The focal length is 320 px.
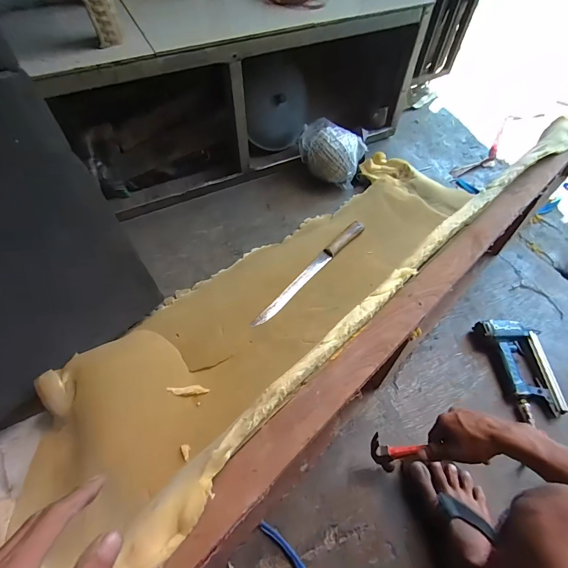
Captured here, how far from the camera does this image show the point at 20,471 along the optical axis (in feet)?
1.934

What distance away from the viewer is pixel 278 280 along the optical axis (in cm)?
85.6

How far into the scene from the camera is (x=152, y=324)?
0.733 metres

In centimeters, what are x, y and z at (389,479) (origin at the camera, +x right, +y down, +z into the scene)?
(19.6, 36.2, 60.1)

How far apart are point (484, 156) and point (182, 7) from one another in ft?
3.985

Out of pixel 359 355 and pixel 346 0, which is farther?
pixel 346 0

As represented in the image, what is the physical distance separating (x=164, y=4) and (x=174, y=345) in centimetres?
82.0

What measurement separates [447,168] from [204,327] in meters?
1.166

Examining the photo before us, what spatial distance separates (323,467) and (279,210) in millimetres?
685

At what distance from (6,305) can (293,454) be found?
22.08 inches

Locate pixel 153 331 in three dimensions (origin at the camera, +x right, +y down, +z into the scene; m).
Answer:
(-0.289, 0.104, 0.715)

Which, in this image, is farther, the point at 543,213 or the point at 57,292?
the point at 543,213

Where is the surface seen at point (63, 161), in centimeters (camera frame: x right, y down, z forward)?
(-39.7, -22.1, 58.3)

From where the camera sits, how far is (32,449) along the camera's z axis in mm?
611

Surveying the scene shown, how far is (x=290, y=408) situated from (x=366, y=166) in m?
0.885

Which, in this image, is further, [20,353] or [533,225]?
[533,225]

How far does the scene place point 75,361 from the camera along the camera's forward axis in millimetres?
626

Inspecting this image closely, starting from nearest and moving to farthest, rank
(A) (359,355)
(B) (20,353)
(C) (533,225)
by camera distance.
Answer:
(A) (359,355) → (B) (20,353) → (C) (533,225)

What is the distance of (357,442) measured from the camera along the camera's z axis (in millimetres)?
634

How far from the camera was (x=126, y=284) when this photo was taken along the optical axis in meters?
0.713

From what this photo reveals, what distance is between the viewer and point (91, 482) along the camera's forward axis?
0.925 ft

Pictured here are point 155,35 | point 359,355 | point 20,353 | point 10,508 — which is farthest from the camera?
point 155,35

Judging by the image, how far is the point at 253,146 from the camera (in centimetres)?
97.7
